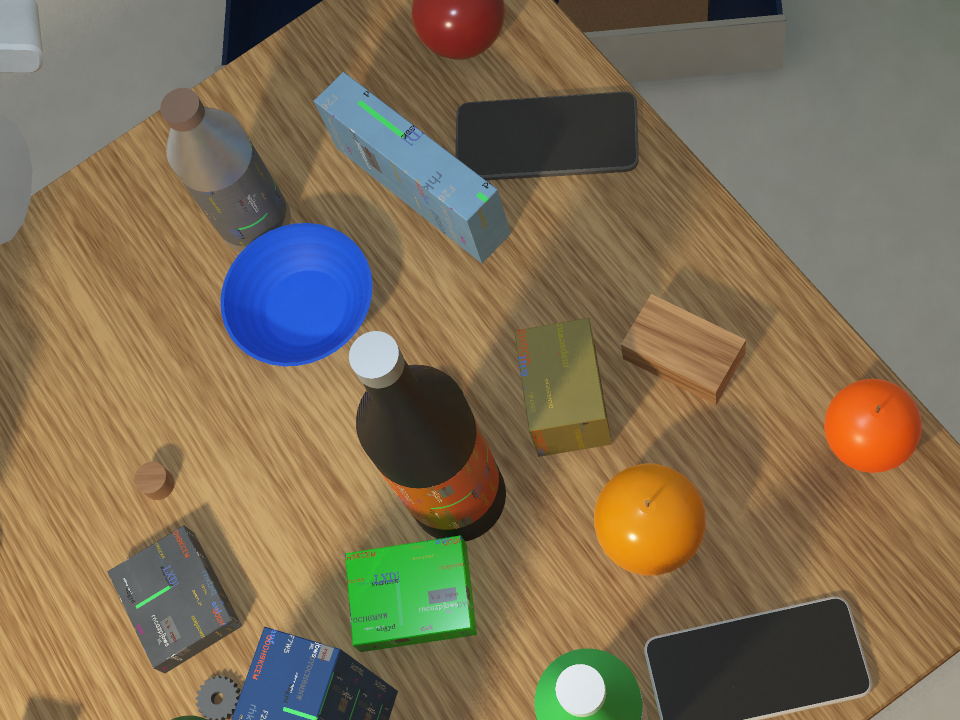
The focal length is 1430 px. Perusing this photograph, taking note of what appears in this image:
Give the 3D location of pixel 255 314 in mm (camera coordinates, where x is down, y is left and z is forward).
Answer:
(-38, 188, 1193)

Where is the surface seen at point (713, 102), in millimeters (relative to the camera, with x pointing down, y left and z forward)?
(-402, -365, 2231)

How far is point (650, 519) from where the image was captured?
3.318ft

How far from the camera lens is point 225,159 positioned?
1.097 metres

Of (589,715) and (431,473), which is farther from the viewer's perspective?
(431,473)

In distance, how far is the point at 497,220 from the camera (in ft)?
3.794

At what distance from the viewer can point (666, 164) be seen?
119.6cm

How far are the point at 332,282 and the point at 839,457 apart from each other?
43.7cm

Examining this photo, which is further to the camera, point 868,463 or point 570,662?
point 868,463

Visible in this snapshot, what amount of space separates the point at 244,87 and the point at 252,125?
42 millimetres

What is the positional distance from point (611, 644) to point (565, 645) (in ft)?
0.112

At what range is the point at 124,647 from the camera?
3.654 feet

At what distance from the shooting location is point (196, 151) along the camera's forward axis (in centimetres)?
108.5

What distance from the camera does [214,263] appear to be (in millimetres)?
1227

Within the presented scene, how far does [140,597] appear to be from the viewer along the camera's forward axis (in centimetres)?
109.8

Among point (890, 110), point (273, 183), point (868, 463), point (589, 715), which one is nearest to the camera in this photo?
point (589, 715)

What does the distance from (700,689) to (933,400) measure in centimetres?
110.3
